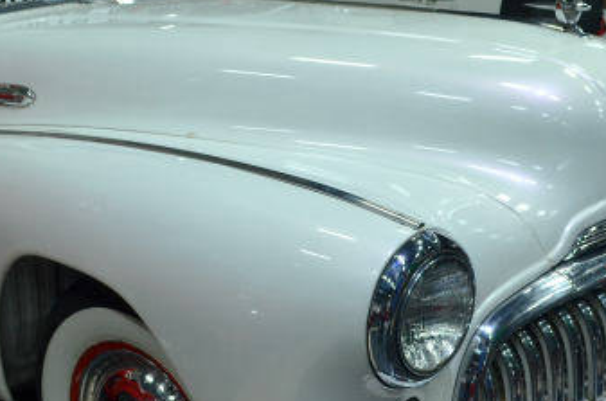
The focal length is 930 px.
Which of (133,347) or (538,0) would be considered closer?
(133,347)

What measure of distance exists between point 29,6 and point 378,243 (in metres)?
1.46

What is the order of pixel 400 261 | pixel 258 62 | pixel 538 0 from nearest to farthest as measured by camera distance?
pixel 400 261
pixel 258 62
pixel 538 0

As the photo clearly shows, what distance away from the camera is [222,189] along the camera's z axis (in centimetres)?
162

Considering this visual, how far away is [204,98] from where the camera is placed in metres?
2.01

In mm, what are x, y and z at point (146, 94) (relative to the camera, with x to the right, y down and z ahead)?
(-349, -236, 2073)

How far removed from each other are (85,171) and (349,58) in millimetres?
587

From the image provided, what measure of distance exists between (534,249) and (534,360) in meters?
0.19

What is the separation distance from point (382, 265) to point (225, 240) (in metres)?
0.28

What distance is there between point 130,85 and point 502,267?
0.96 meters

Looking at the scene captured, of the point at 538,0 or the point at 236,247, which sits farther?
the point at 538,0

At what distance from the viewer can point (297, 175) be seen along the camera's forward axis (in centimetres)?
165

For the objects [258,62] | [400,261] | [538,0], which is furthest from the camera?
[538,0]

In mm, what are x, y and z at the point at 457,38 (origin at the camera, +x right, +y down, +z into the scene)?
(323, -338, 1965)

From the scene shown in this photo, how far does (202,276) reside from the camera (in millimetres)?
1510

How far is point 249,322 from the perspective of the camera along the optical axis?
144 cm

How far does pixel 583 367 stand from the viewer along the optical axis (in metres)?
1.69

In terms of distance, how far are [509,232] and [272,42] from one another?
72 cm

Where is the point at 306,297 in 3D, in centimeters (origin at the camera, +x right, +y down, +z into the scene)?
(1, 15, 141)

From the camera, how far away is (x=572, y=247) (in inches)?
67.7

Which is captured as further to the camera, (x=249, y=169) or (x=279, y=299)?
(x=249, y=169)

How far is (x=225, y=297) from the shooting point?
147 centimetres

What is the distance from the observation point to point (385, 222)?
4.87 ft
